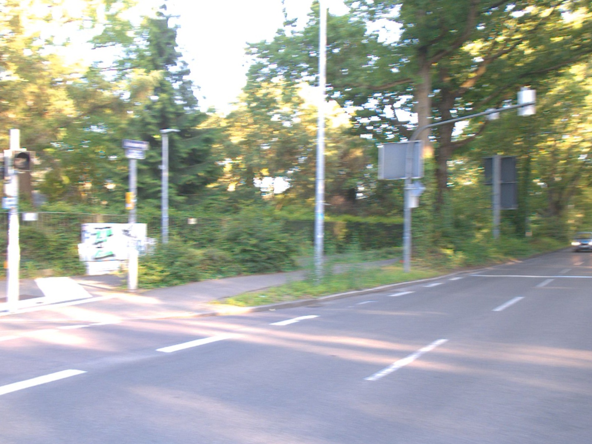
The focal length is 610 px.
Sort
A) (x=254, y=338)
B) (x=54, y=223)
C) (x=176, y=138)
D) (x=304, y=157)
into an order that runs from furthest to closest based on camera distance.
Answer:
(x=304, y=157) > (x=176, y=138) > (x=54, y=223) > (x=254, y=338)

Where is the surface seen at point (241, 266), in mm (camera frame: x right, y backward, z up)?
(-1666, -18523, -1282)

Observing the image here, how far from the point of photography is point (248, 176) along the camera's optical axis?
49.7 meters

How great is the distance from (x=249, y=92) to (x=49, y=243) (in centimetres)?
856

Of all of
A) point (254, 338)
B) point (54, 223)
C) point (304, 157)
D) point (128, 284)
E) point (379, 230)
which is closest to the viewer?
point (254, 338)

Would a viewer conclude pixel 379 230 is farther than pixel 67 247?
Yes

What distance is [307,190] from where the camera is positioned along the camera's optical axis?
51.1 metres

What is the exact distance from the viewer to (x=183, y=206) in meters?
24.7

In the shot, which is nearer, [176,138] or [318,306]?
[318,306]

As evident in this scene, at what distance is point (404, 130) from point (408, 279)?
1032 centimetres

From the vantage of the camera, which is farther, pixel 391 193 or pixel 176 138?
pixel 391 193

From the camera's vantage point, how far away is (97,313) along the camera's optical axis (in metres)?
12.1

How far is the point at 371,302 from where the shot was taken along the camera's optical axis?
14.2 metres

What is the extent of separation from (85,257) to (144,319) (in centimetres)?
711

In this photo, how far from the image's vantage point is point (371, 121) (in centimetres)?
3025

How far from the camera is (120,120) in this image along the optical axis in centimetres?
2201

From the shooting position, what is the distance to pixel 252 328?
1041 centimetres

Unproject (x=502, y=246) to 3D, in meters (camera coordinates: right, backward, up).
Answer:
(11.25, -33.22, -1.25)

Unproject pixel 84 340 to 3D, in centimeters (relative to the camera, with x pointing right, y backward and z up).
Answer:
(-315, -904, -169)

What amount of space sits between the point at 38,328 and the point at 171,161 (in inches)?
626

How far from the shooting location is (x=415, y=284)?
19.5 m

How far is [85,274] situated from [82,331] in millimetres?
8708

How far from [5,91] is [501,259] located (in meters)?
23.6
